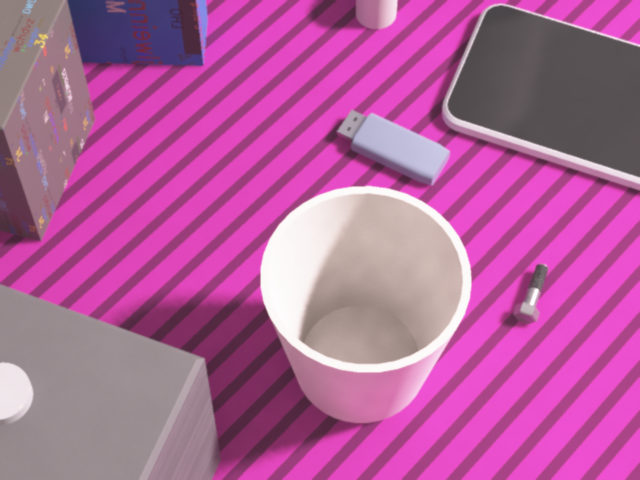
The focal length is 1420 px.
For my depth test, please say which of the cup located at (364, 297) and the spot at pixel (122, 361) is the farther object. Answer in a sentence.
That would be the cup located at (364, 297).

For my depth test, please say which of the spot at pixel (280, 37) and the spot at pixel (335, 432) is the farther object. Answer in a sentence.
That would be the spot at pixel (280, 37).

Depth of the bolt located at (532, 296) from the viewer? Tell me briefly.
Estimated at 613 millimetres.

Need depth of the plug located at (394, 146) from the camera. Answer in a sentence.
The plug located at (394, 146) sits about 650 millimetres away.

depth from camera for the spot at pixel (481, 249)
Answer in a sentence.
The spot at pixel (481, 249) sits about 634 millimetres away.

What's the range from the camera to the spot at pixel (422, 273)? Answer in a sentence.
Its depth is about 578 millimetres.

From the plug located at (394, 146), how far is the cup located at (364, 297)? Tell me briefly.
Approximately 80 millimetres.

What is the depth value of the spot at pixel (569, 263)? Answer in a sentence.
I'd estimate 630 millimetres.

